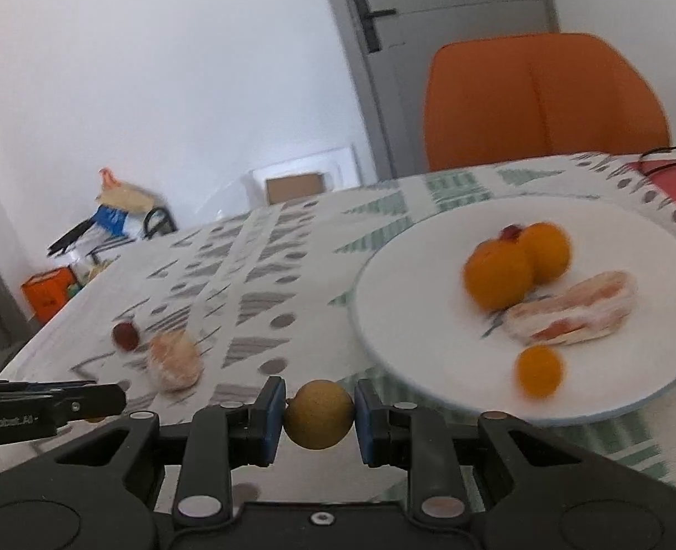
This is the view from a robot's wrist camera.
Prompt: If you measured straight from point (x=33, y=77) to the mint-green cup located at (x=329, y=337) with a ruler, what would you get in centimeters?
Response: mint-green cup not found

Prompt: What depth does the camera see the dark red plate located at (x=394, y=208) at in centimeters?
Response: not in the image

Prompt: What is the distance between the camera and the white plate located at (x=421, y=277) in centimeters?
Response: ~26.6 cm

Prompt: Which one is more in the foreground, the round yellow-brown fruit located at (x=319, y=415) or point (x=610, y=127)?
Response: the round yellow-brown fruit located at (x=319, y=415)

